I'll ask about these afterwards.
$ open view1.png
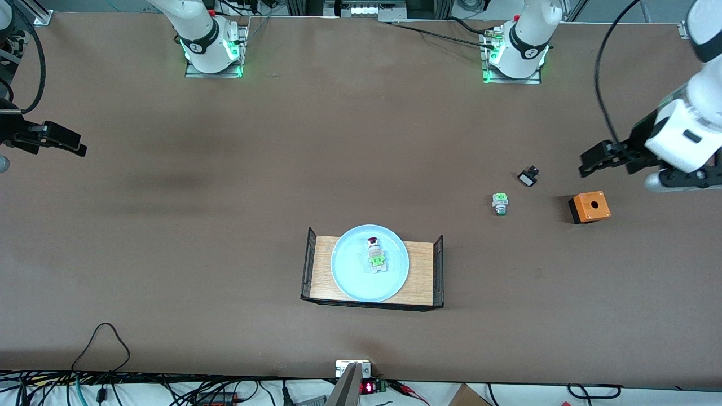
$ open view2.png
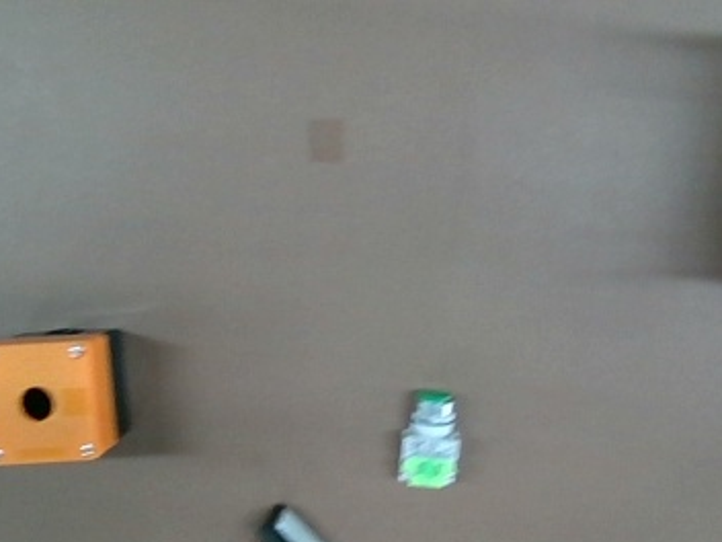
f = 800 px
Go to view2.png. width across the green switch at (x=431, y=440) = 0.041 meters
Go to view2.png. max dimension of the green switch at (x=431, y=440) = 0.066 meters
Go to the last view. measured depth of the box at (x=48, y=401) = 0.503 meters
